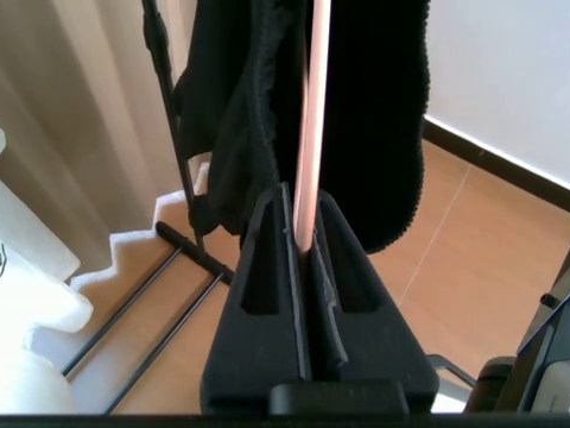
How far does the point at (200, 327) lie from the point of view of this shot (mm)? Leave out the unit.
1114
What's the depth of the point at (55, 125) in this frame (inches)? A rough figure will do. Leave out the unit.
32
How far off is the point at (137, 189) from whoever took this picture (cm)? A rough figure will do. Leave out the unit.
111
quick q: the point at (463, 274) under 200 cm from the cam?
yep
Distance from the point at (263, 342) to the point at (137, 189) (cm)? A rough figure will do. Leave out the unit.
112
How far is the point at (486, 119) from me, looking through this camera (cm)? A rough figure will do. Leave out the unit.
140
